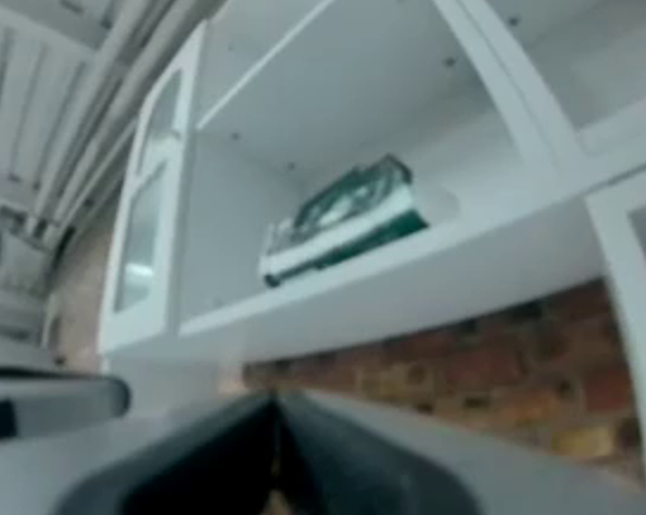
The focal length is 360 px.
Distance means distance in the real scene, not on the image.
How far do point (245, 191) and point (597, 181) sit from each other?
487 millimetres

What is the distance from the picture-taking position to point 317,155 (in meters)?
0.61

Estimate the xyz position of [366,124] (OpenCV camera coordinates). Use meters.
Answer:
(0.073, -0.211, 0.550)

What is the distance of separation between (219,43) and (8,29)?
174.2 centimetres

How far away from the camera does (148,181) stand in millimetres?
590

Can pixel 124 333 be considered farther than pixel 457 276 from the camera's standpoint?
Yes

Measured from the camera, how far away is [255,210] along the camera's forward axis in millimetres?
566

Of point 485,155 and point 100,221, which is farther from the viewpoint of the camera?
point 100,221

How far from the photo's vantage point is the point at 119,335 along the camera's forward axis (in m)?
0.50

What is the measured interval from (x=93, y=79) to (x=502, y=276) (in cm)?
173.1

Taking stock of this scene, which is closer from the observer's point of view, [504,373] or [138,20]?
[504,373]

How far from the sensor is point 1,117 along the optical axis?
175.8 cm

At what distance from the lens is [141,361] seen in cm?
60.4

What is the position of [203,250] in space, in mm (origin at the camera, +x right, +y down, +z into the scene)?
(-161, -8, 464)

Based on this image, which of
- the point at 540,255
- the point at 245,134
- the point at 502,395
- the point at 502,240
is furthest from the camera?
the point at 245,134

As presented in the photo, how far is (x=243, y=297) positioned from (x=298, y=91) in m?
0.30

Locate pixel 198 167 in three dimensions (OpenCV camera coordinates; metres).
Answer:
(-0.185, -0.134, 0.500)

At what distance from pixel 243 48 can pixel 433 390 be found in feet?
2.43

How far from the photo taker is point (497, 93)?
20.6cm

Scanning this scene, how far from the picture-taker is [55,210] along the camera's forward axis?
224.4 cm

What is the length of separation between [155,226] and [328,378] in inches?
15.53

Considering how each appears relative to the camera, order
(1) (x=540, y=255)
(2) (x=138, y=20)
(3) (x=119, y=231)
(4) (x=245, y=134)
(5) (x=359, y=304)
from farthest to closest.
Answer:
1. (2) (x=138, y=20)
2. (3) (x=119, y=231)
3. (4) (x=245, y=134)
4. (5) (x=359, y=304)
5. (1) (x=540, y=255)

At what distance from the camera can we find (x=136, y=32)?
1.19 m
